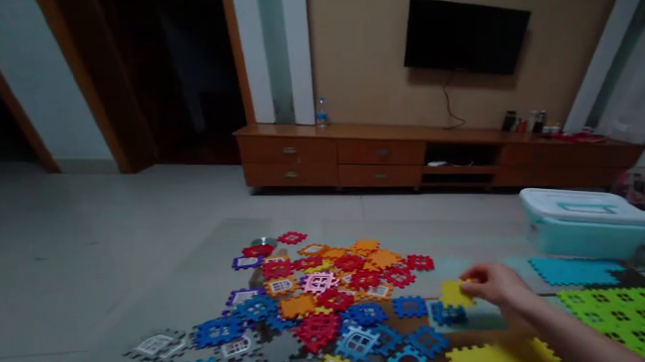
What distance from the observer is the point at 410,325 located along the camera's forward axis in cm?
41.6

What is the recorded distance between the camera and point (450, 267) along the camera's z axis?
564 mm

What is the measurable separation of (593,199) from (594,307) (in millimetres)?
342

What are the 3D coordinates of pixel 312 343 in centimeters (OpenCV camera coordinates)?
(-1.5, 28.2, 39.7)

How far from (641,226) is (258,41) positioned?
6.690ft

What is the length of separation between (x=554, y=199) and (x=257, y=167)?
1621mm

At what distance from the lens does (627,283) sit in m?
0.46

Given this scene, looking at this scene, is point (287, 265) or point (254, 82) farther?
point (254, 82)

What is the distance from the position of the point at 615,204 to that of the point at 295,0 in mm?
1941

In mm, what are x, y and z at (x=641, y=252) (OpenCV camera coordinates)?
(699, 202, 525)

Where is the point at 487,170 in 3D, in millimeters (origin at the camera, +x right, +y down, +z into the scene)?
(1039, -101, 1844)

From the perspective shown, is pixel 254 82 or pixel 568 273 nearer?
pixel 568 273

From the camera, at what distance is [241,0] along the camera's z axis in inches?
72.36

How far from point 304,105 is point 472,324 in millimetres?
1948

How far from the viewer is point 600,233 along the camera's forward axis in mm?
499

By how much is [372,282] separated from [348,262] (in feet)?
0.27

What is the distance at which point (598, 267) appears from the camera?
504 mm

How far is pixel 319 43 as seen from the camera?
195.6 cm

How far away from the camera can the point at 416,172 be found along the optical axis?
191.8 centimetres

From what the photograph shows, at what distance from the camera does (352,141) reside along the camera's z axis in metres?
1.91
